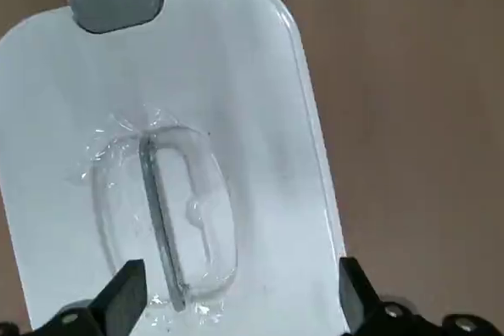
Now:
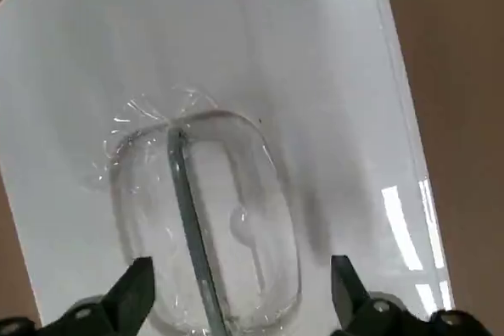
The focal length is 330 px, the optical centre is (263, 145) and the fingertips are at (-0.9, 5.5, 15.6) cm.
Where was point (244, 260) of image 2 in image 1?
[194, 238]
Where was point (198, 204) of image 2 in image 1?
[161, 195]
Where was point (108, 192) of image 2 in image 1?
[88, 185]
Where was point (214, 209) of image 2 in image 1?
[173, 198]
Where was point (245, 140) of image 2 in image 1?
[198, 148]
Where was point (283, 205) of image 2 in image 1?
[226, 198]
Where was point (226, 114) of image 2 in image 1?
[183, 128]
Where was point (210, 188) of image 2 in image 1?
[170, 183]
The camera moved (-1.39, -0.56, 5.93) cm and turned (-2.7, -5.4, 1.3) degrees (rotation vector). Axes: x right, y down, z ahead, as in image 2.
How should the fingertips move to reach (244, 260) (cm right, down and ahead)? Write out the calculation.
Match in image 1: (194, 238)
Lens distortion: small
With the camera's turn undone = (194, 238) rotated by (2.7, 5.4, -1.3) degrees = (228, 221)
Parallax in y = 221 - 260 = -39 px
Pixels from centre = 221 - 145 = 76 px
Depth = (focal length * move down - pixels from centre * move ahead) / parallax = (330 * (-0.56) - 76 * 5.93) / (-39) = (-184.8 - 450.68) / (-39) = -635.48 / (-39) = 16.3 cm
Right of the camera = (x - centre x) * depth / focal length = (244 - 263) * 16.3 / 330 = -0.9 cm
Down from the camera = (y - centre y) * depth / focal length = (260 - 145) * 16.3 / 330 = 5.7 cm
From the fingertips = (right, down, depth) - fingertips = (-0.9, 5.7, 16.3) - (-0.9, 5.5, 15.6) = (0.0, 0.2, 0.7) cm
Between the fingers? maybe
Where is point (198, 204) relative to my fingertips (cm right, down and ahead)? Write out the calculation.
Match in image 1: (161, 195)
Lens distortion: small
With the camera's turn undone = (161, 195) rotated by (2.7, 5.4, -1.3) degrees = (196, 180)
Parallax in y = 180 - 204 = -24 px
Pixels from centre = 180 - 145 = 35 px
Depth = (focal length * move down - pixels from centre * move ahead) / parallax = (330 * (-0.56) - 35 * 5.93) / (-24) = (-184.8 - 207.55) / (-24) = -392.35 / (-24) = 16.3 cm
Right of the camera = (x - centre x) * depth / focal length = (198 - 263) * 16.3 / 330 = -3.2 cm
Down from the camera = (y - centre y) * depth / focal length = (204 - 145) * 16.3 / 330 = 2.9 cm
From the fingertips = (right, down, depth) - fingertips = (-3.2, 2.9, 16.3) - (-0.9, 5.5, 15.6) = (-2.3, -2.6, 0.7) cm
Between the fingers? no
